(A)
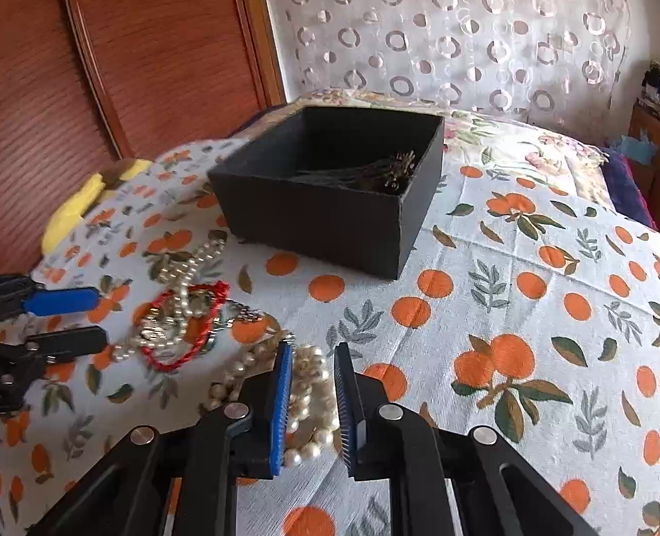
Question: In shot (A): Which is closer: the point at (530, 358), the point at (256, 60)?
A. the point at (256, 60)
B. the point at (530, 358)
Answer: B

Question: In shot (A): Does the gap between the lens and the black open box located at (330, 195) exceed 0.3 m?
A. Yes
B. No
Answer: B

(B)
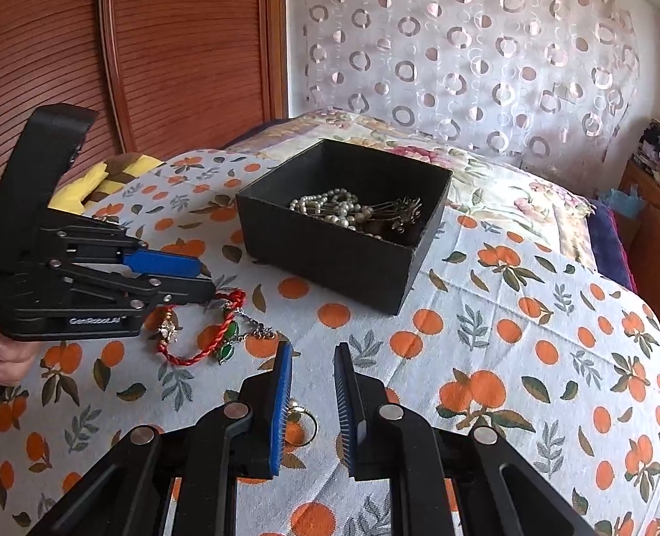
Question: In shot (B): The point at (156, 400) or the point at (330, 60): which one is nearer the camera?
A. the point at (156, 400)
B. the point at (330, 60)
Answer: A

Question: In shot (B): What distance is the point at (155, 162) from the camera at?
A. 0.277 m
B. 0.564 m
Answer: B

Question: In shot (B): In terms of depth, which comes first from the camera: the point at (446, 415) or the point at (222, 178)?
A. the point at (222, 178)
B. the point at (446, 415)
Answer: B

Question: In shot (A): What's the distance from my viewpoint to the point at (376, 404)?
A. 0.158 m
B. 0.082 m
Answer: B

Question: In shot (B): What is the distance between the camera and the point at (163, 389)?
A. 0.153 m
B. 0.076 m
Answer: A

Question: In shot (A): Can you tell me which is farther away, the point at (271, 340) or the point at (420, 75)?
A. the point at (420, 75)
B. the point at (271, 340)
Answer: A

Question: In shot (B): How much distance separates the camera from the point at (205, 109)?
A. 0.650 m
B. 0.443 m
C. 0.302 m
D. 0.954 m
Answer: D

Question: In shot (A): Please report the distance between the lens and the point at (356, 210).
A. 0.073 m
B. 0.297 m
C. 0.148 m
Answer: C

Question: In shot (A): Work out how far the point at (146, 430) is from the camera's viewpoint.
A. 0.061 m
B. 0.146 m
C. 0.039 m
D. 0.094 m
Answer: A

